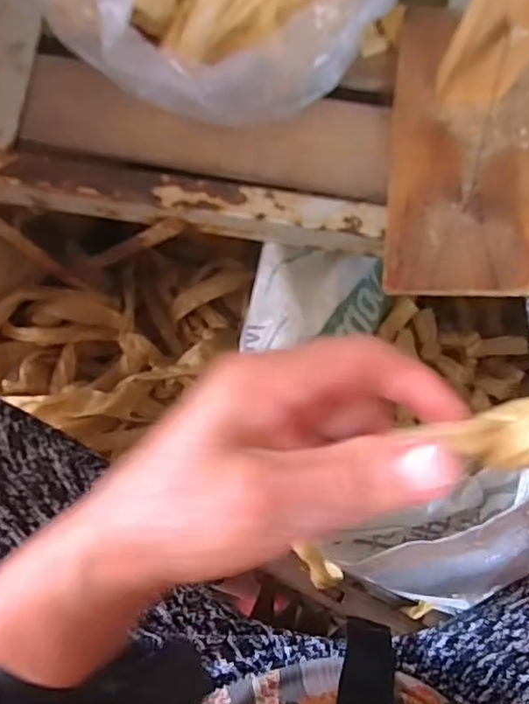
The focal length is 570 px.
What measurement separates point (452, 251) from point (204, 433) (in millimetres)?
239

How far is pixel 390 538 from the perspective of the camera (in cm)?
38.6

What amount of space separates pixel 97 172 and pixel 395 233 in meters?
0.191

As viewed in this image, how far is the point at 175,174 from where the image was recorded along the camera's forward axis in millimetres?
385

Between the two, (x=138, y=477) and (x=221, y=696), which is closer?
(x=138, y=477)

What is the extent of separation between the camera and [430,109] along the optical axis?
1.206 feet

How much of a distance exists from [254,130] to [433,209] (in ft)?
0.408

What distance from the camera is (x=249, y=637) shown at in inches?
14.43

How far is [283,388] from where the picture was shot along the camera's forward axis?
0.174m

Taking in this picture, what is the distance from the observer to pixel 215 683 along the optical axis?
13.29 inches

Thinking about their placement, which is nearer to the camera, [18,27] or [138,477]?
[138,477]

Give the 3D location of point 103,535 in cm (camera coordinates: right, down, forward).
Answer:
(-4.9, 5.7, 17.7)

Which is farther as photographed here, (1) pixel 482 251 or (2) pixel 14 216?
(2) pixel 14 216

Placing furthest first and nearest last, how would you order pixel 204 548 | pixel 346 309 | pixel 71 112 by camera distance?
pixel 346 309 → pixel 71 112 → pixel 204 548

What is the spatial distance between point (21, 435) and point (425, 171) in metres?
0.310

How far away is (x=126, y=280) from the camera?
66.7cm

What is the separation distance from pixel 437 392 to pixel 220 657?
26.7cm

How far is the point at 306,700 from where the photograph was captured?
0.300 metres

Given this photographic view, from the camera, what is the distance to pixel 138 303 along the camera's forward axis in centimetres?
69.4

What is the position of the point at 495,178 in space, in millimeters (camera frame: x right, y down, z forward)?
(144, -106, 356)

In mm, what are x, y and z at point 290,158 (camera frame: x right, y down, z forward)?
(19, -120, 379)

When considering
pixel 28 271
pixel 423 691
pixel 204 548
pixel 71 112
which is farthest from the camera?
pixel 28 271

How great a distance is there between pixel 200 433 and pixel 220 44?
10.30 inches
